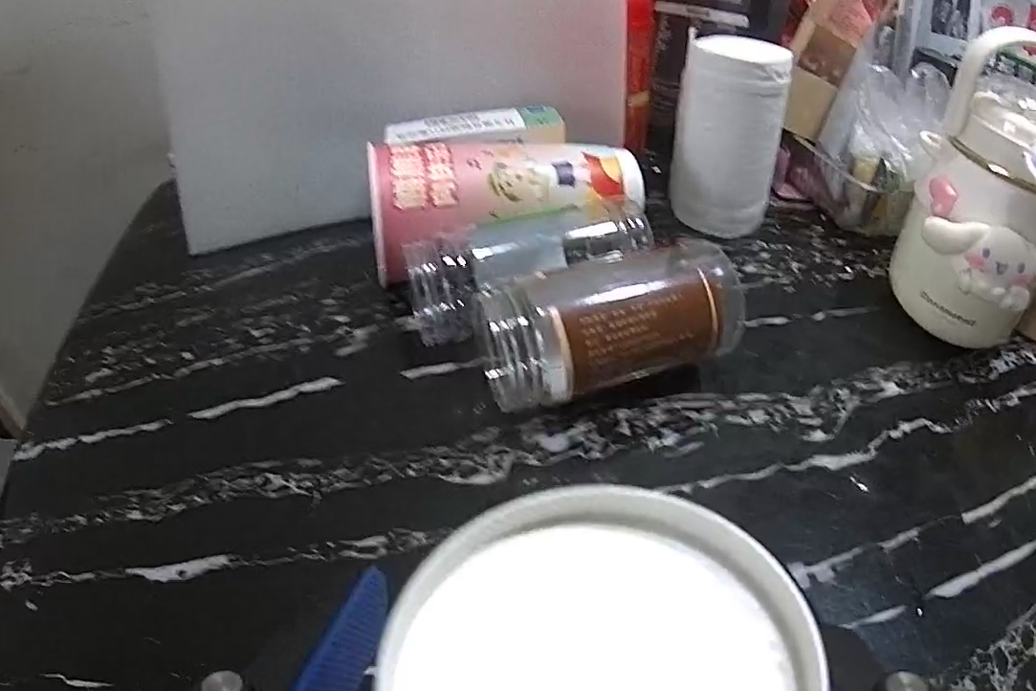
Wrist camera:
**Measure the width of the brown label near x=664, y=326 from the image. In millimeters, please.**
approx. 40 mm

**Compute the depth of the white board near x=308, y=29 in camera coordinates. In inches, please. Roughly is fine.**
approx. 13 in

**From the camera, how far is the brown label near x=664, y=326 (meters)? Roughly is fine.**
approx. 0.26 m

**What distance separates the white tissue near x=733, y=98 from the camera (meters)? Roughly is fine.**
approx. 0.33 m

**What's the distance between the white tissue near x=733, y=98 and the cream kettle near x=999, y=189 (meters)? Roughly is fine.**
approx. 0.17 m

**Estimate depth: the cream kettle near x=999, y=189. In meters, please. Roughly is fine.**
approx. 0.24 m

